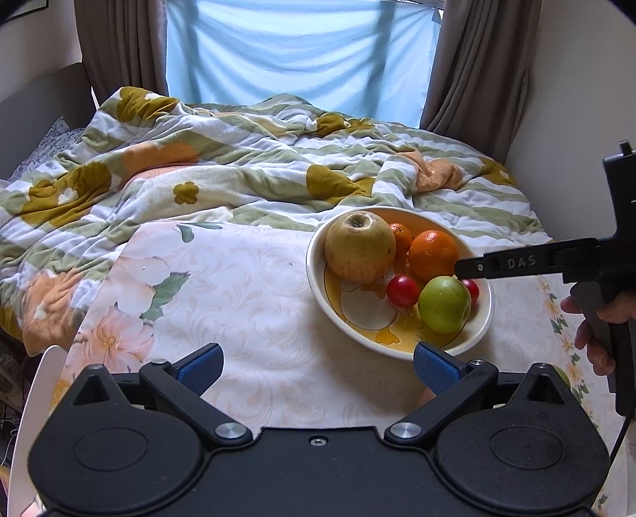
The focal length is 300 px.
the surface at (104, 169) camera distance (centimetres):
65.4
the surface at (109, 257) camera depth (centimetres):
52.7
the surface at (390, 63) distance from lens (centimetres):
109.8
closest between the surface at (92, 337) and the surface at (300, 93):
surface at (92, 337)
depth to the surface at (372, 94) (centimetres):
122.5
